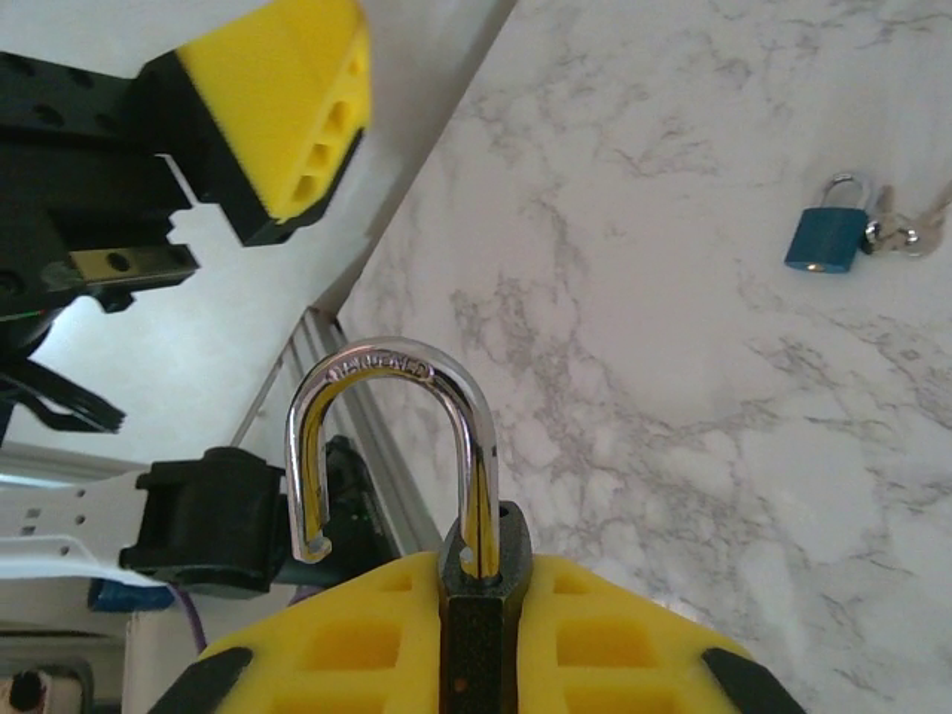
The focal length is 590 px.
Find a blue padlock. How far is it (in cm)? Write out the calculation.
Pixel: (830, 231)
Endpoints: (802, 212), (865, 236)
Size in the image = √((865 − 802)² + (236 − 212)²) = 67 px
True size ≈ 2.6 cm
Distance from the camera = focal length × true size / size in the image = 590 × 2.6 / 67 = 22.9 cm
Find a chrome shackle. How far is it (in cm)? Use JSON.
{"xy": [411, 360], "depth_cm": 7.7}
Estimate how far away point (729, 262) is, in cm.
27.7
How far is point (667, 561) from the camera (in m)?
0.26
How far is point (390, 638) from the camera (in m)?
0.07
